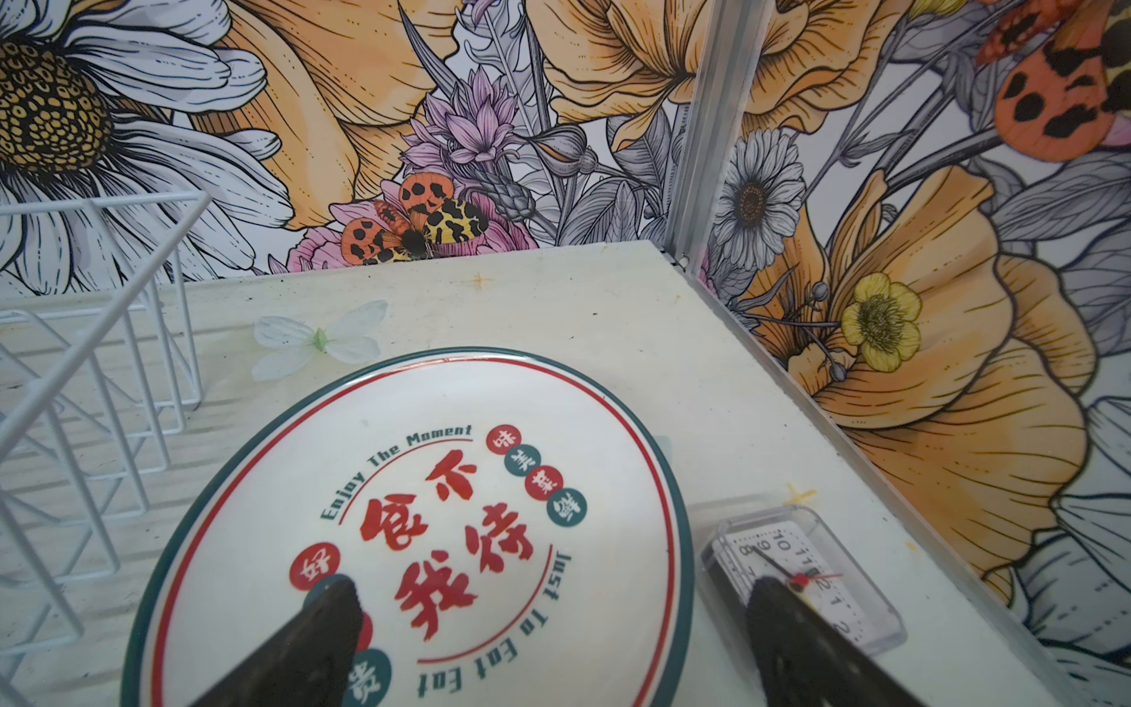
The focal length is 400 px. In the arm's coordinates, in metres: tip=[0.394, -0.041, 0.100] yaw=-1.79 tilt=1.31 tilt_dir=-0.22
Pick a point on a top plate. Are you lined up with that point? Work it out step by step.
Top plate: at (465, 479)
Where the gripper would land if lowered vertically: (548, 674)
Gap right in the image ≈ -0.040 m
Gap up in the image ≈ 0.074 m
Image right, in the arm's axes = (cos(yaw), sin(yaw)) = (cos(-1.79), sin(-1.79)) = (-0.217, -0.976)
Image up, in the arm's axes = (-sin(yaw), cos(yaw)) = (0.976, -0.217)
Move = gap right × image right + gap up × image up = -0.040 × (-0.217, -0.976) + 0.074 × (0.976, -0.217) = (0.081, 0.023) m
Target = tip + move = (0.394, -0.041) + (0.081, 0.023) = (0.475, -0.018) m
Distance to move = √(0.081² + 0.023²) = 0.084 m
Lined up (within 0.02 m)? 0.084 ≥ 0.02, so no
